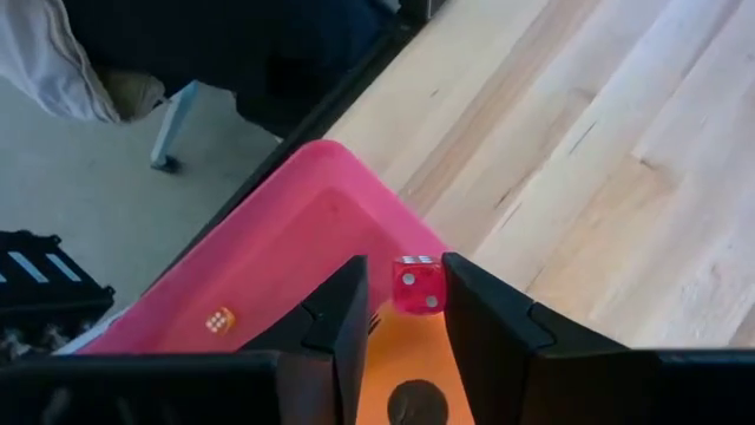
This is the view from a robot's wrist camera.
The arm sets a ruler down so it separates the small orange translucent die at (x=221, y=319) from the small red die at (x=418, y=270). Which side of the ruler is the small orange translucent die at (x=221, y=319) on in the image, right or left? left
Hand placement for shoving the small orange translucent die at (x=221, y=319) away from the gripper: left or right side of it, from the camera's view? right
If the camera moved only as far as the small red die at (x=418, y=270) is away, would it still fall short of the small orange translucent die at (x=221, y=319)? yes
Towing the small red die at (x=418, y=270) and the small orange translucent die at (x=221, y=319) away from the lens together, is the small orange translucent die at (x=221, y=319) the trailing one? no
